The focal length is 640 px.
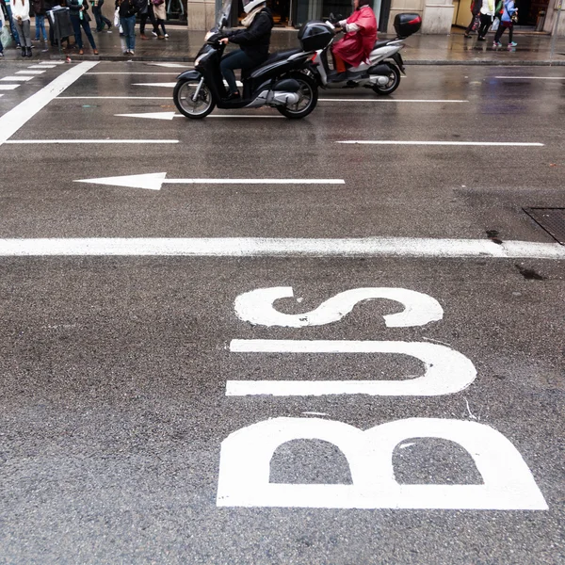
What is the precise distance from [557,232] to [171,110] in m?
7.31

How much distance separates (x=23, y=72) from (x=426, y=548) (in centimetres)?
1561

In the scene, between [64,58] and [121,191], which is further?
[64,58]

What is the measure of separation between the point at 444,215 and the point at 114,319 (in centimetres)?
359

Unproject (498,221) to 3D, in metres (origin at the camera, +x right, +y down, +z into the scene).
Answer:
(2.13, -0.60, 6.31)

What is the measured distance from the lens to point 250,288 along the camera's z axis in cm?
491

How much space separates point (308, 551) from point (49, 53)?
18.6m

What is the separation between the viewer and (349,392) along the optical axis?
3648 mm

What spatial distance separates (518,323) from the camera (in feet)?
14.6

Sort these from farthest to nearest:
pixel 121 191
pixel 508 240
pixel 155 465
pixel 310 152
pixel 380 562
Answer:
pixel 310 152 → pixel 121 191 → pixel 508 240 → pixel 155 465 → pixel 380 562

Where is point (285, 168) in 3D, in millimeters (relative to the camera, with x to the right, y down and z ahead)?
(41, -1435, 8016)

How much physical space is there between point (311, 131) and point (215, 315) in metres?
6.07

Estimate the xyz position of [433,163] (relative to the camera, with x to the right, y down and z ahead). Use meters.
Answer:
(1.96, -1.54, 8.27)

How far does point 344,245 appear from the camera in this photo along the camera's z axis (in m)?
5.71

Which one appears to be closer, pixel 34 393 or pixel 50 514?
pixel 50 514

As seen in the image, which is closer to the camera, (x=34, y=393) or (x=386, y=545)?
(x=386, y=545)

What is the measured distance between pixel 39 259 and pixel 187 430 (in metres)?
2.72

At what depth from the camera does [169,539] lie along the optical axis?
2688 mm

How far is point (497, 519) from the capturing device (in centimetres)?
280

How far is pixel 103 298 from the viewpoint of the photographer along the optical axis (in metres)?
4.72

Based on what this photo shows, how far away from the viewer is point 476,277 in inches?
202

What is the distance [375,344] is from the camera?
13.6ft

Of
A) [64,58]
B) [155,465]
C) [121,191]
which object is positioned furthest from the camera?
[64,58]
